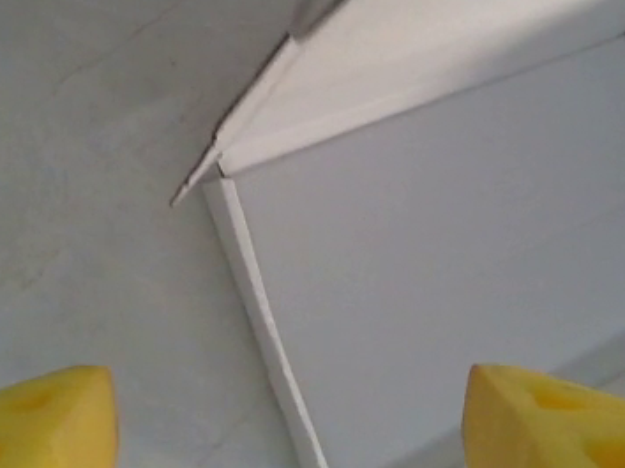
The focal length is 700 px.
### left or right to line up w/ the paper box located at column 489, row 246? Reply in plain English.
In this image, the paper box located at column 489, row 246 sits on the gripper's right.

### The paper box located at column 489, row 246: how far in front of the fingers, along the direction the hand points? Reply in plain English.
Along the tool axis, the paper box located at column 489, row 246 sits beyond the tool tip by 15.1 cm.

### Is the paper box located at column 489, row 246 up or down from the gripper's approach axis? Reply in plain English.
For pointing at the paper box located at column 489, row 246, the required vertical shift in the tool frame is down.

